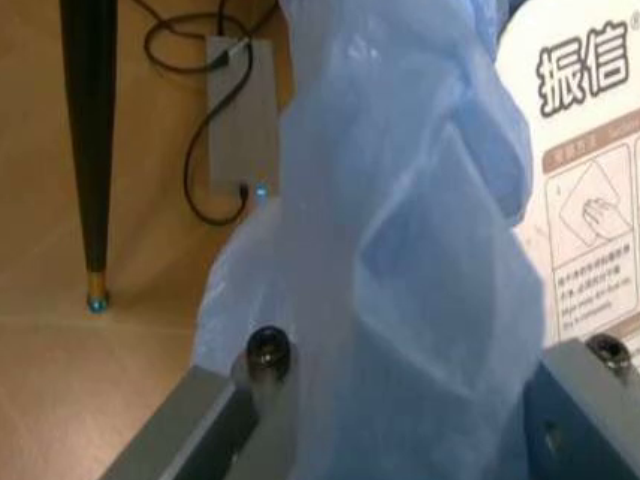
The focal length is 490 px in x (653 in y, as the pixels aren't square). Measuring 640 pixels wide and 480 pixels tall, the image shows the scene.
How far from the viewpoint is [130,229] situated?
87.5cm

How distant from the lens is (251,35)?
3.473ft

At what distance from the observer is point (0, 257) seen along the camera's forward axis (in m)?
0.814

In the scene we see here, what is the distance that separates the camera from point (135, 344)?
0.817 m

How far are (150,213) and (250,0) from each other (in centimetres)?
43.8

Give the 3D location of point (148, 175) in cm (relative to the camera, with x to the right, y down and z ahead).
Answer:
(-30.5, -8.7, 91.3)

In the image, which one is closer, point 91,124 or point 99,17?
point 99,17

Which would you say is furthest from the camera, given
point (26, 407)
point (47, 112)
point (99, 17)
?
point (47, 112)

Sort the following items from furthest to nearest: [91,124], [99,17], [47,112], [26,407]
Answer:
[47,112] → [26,407] → [91,124] → [99,17]

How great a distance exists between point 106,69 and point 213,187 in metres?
0.434

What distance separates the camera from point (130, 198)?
892mm

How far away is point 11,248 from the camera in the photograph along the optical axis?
82.1 centimetres

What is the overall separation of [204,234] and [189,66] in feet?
0.914

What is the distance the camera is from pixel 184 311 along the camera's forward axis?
0.848 meters

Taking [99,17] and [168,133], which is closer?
[99,17]

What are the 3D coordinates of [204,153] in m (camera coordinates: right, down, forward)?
(-0.215, -0.122, 0.943)

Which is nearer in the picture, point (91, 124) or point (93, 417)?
point (91, 124)

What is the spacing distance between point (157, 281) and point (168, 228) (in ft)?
0.250

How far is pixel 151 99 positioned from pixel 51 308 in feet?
1.096

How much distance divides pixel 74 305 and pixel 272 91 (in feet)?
1.506

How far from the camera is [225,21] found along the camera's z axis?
3.462ft

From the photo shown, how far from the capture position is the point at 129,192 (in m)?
0.895

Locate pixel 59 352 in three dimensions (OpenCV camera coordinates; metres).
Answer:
(-0.394, 0.127, 0.791)
